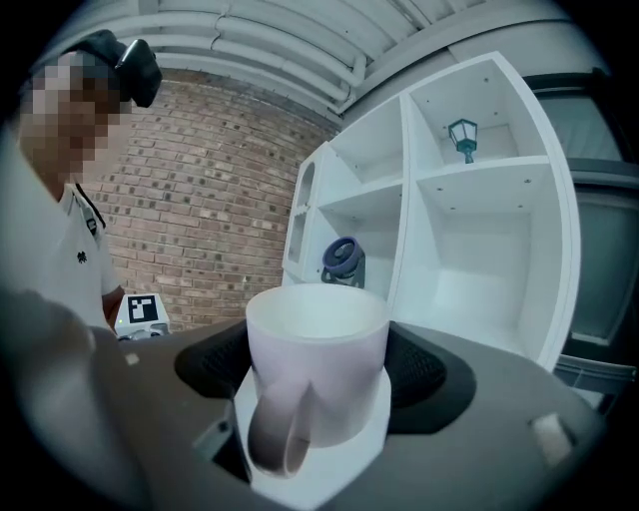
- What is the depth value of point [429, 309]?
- Around 37.7 centimeters
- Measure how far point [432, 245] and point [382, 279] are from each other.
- Around 27.7 centimeters
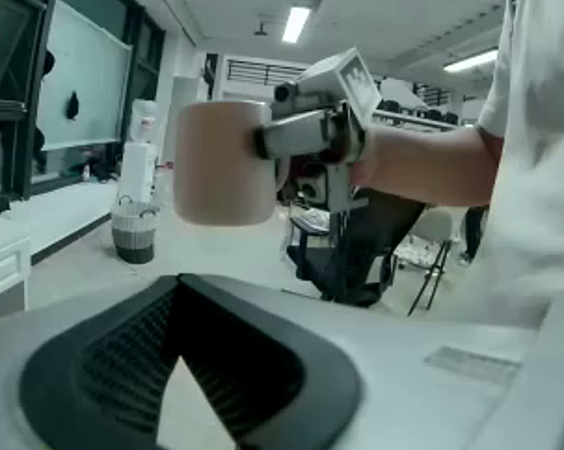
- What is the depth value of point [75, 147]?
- Around 220.2 centimeters
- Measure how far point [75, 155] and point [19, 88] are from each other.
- Around 113.1 centimeters
